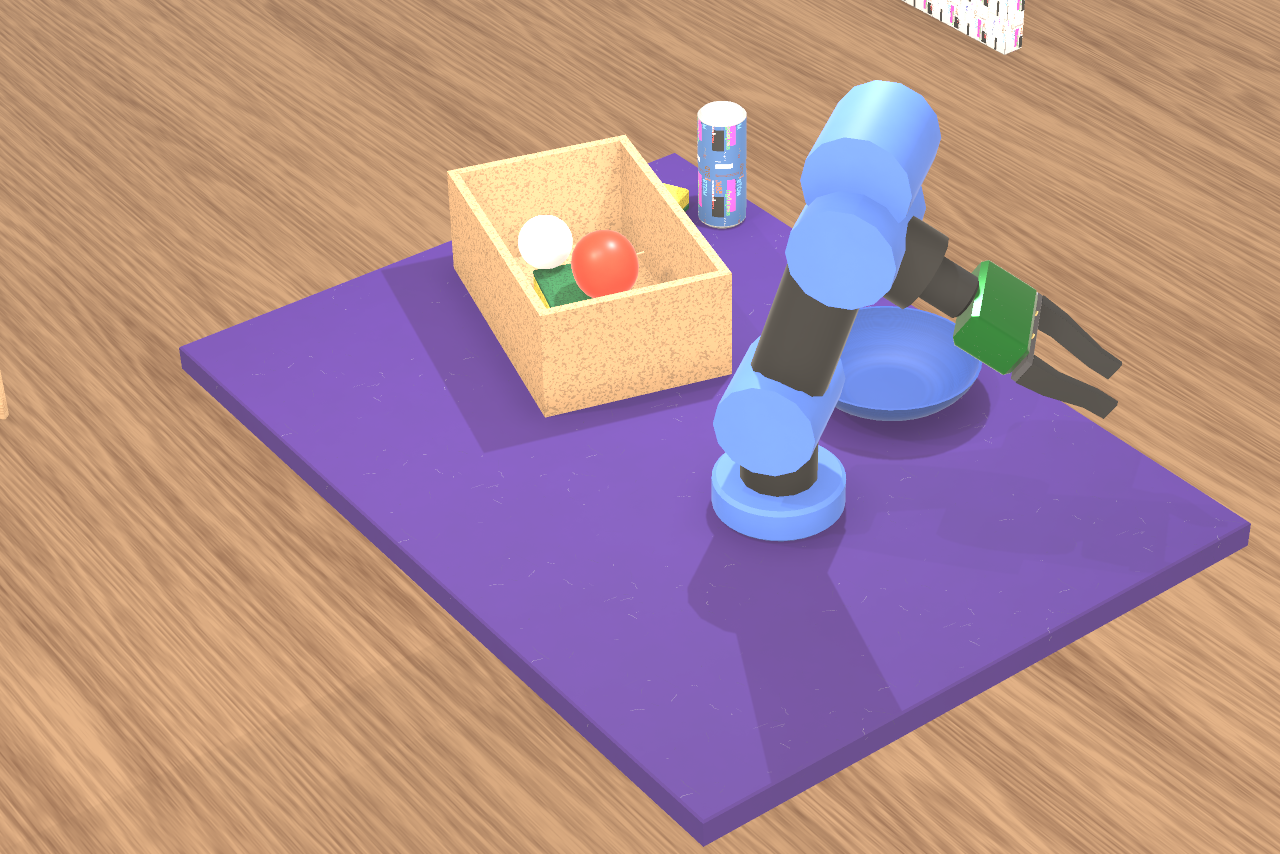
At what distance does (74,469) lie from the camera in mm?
4017

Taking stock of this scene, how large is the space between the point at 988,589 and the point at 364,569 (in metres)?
1.595

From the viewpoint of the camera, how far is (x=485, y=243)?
2.680 m

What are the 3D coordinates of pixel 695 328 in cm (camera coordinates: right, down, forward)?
(5.5, -9.8, 261.6)

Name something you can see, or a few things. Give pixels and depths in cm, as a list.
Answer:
- bowl (903, 365): 266.3 cm
- can (722, 164): 284.2 cm

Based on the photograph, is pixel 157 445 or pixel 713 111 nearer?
pixel 713 111

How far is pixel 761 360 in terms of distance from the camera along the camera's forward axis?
2371 mm

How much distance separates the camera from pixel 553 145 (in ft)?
15.736

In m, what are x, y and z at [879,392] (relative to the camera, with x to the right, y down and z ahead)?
(0.239, -0.034, 2.626)

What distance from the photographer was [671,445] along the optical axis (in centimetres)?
256.7

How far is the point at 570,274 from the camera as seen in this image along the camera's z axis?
9.004 feet

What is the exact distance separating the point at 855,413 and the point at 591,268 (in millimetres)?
313

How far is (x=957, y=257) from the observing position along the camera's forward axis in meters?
4.460

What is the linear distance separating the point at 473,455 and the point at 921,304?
190.5 cm

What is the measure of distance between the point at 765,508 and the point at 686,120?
8.268 feet

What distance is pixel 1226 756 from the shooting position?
3.453 metres

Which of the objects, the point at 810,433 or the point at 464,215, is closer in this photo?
the point at 810,433

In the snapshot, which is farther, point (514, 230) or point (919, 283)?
point (514, 230)
